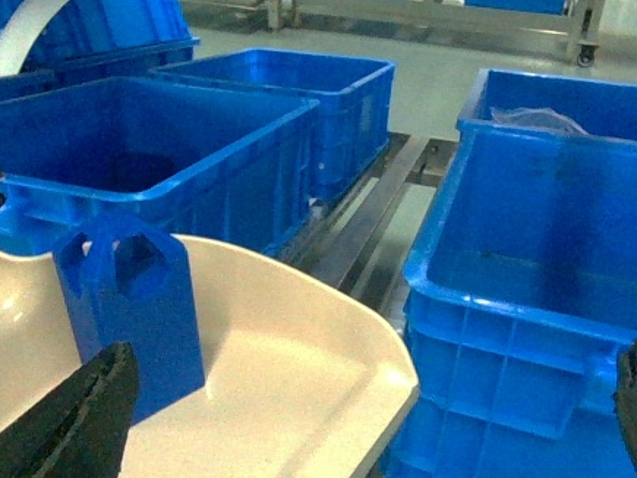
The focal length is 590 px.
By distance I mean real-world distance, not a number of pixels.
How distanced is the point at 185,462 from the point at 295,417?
51mm

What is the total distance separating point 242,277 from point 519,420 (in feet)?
0.624

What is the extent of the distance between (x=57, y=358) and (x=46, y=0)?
0.734m

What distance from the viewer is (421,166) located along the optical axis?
1.078 metres

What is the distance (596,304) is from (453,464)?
0.383 metres

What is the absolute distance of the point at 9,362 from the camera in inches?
10.49

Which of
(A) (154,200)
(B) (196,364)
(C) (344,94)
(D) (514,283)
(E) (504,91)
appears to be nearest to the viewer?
(B) (196,364)

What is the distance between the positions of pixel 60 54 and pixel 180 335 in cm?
80.1

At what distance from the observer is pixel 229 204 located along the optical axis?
0.567m

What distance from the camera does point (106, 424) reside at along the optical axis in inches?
3.37

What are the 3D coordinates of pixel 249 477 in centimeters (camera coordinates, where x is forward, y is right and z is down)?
(24.1, -2.8, 9.8)

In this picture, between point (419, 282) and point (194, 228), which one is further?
point (194, 228)

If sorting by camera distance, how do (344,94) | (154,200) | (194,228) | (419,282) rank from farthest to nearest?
(344,94)
(194,228)
(154,200)
(419,282)

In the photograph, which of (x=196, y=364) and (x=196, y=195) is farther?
(x=196, y=195)

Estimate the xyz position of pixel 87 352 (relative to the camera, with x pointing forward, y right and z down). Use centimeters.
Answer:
(25.4, -10.0, 4.9)

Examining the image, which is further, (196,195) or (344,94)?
(344,94)

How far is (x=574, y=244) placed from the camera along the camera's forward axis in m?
0.717

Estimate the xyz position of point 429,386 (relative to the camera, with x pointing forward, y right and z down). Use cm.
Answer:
(36.6, 7.0, 9.2)

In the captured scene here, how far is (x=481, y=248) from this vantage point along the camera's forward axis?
2.494 ft

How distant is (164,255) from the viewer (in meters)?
0.248

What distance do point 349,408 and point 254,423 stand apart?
4.4cm

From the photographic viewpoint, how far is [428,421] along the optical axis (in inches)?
14.91

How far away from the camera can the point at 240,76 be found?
113.2cm
